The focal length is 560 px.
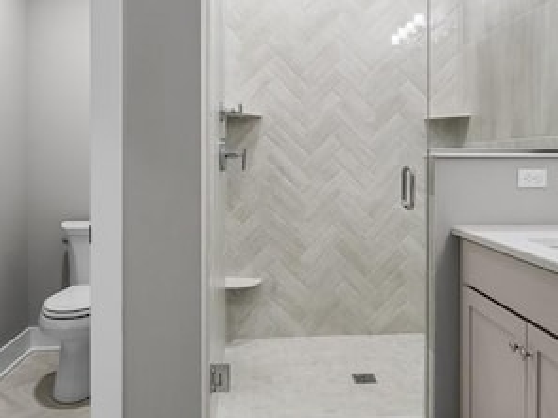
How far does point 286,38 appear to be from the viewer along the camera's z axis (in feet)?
10.1

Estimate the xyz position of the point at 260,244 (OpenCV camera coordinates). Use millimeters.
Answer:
(-103, 190, 3232)

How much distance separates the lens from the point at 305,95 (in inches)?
124

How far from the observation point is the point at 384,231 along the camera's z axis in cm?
315

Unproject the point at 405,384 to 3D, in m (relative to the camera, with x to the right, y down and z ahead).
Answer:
(0.61, 0.82, 2.75)

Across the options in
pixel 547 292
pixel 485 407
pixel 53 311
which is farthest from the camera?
pixel 53 311

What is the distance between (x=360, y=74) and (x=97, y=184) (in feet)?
5.78

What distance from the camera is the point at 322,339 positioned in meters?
3.27

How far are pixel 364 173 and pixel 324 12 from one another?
3.08ft

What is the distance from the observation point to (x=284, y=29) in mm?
3046

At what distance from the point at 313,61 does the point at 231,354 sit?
1.69 meters

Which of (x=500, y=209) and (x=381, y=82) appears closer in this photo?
(x=500, y=209)

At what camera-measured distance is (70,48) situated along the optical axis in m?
3.38

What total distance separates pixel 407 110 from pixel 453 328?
48.4 inches

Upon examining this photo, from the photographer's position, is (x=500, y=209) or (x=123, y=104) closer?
(x=123, y=104)

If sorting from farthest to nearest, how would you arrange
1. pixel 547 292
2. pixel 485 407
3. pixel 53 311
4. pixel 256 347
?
pixel 256 347, pixel 53 311, pixel 485 407, pixel 547 292

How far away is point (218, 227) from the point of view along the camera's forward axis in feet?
8.29

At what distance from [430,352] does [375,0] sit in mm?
1818

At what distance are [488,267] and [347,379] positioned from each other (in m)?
1.16

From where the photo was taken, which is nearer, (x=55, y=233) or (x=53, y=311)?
(x=53, y=311)

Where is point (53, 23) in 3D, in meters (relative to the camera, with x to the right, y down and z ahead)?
(-1.38, -1.15, 3.37)

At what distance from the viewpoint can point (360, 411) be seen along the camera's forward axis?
8.11 feet

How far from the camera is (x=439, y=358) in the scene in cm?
225
